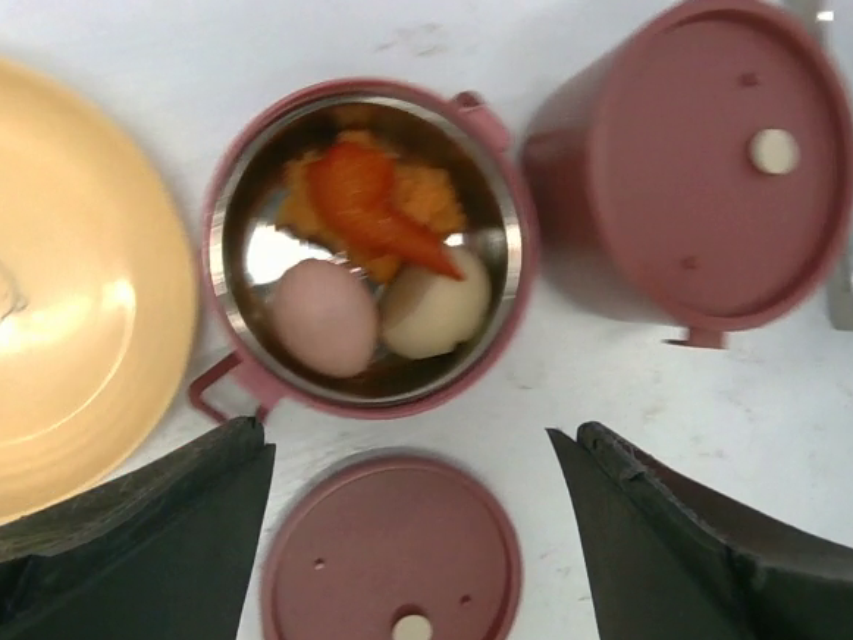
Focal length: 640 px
**Question:** Should a centred tool travel away from or towards the left side of the frame to grab the shallow yellow plate located at (9, 278)?
a) away from b) towards
**Answer:** b) towards

**Question:** If a loop walks image rows from top to bottom, which of the pinkish egg located at (325, 314) or the maroon lid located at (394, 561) does it hit first?
a) the pinkish egg b) the maroon lid
**Answer:** a) the pinkish egg

